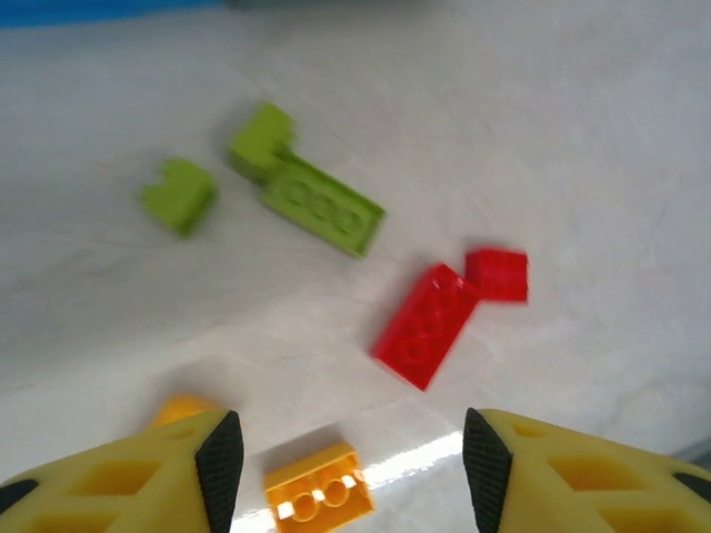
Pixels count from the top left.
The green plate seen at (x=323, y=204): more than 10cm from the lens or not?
yes
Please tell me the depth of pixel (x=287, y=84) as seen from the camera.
25.5cm
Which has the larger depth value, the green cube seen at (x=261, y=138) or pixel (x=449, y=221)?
pixel (x=449, y=221)
